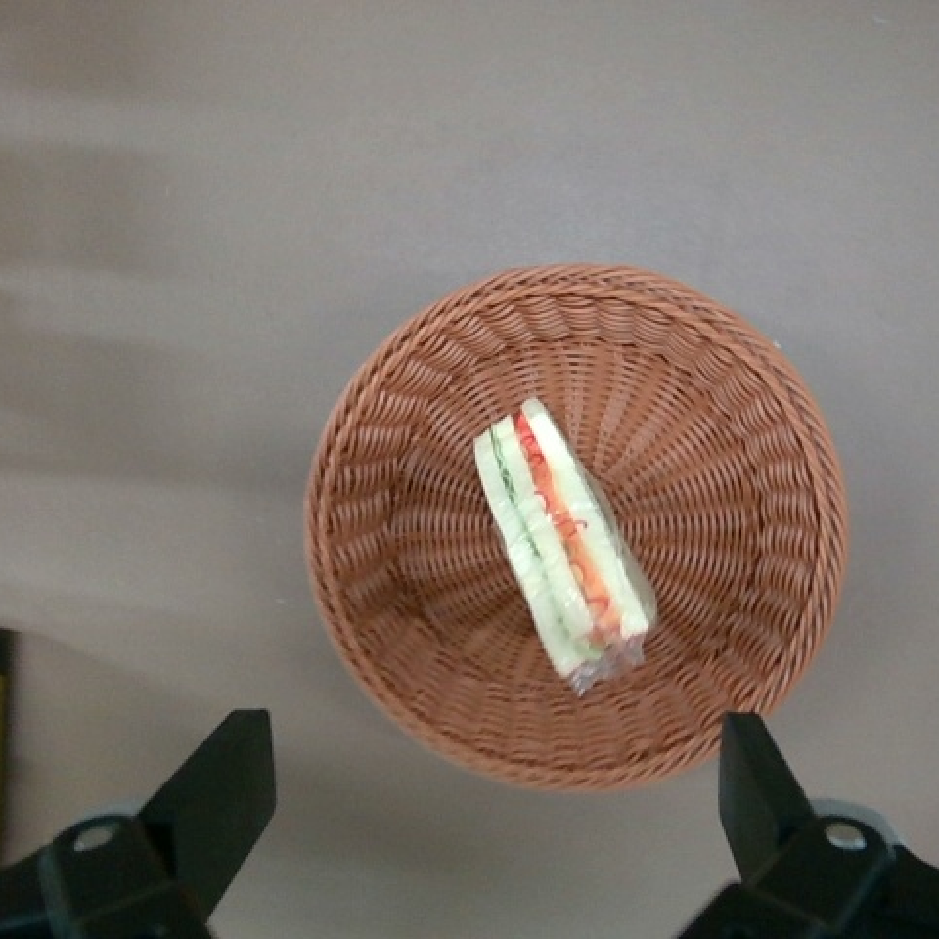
* **horizontal and vertical fingertip correction for the round reddish-brown wicker basket @ (750, 409):** Right by 0.12 m and up by 0.05 m
* **the sandwich @ (564, 550) left/right of gripper:** Right
* **the sandwich @ (564, 550) z distance from camera:** 0.36 m
